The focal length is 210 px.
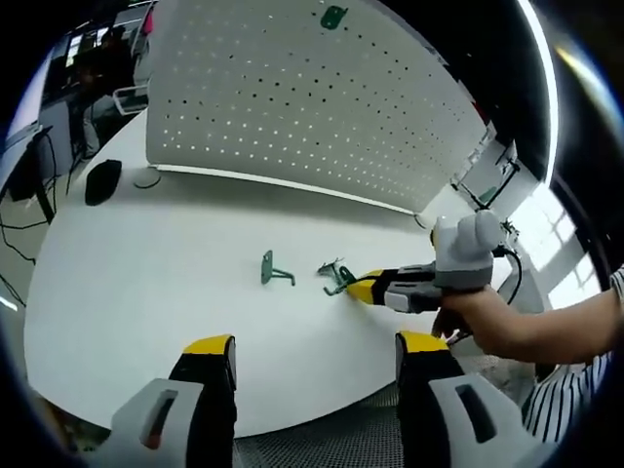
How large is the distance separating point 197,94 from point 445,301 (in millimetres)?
409

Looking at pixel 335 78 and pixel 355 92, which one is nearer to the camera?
pixel 335 78

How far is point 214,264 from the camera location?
0.225 metres

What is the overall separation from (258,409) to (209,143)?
36.3 centimetres

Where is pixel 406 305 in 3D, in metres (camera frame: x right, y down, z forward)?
(0.099, 0.070, 0.197)

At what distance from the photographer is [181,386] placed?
49 mm

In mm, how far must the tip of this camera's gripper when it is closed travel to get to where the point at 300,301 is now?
122

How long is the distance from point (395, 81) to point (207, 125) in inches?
12.52

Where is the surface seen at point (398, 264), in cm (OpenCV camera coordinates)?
(16.6, 4.8, 37.9)

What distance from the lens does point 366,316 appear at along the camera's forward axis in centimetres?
26.7

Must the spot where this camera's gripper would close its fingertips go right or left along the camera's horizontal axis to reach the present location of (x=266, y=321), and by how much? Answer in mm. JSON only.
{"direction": "left", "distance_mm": 48}

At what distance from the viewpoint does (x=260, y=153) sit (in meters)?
0.321

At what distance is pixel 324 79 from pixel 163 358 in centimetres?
40.2

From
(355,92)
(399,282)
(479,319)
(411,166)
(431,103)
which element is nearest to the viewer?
(479,319)

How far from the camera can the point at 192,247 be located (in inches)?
8.82

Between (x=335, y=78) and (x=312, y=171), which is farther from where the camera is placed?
(x=312, y=171)

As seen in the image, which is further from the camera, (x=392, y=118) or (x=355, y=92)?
(x=392, y=118)

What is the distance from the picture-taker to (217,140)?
10.94 inches

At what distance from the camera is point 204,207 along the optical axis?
0.888ft

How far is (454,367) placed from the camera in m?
0.062

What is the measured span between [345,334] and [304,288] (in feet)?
0.261

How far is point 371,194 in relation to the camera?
0.472 meters

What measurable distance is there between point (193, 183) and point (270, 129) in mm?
154

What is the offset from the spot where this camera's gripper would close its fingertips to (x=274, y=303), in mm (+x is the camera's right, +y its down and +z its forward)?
(-42, 23, 103)

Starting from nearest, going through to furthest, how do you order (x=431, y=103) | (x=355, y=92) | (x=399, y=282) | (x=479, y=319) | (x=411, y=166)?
(x=479, y=319) → (x=399, y=282) → (x=355, y=92) → (x=431, y=103) → (x=411, y=166)

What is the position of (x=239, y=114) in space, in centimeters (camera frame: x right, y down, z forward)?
(-11.2, -18.9, 25.5)

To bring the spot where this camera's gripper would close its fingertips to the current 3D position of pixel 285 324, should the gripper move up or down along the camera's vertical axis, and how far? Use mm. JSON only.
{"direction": "down", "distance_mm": 43}
